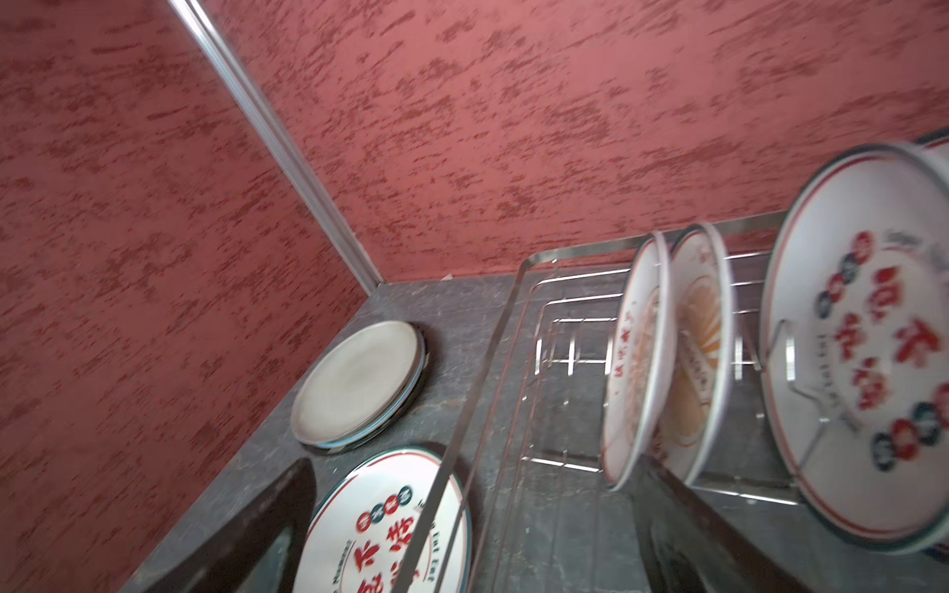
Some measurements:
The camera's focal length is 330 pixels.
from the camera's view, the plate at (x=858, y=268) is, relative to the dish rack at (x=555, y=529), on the right.
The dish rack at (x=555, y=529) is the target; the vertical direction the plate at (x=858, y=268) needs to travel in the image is down.
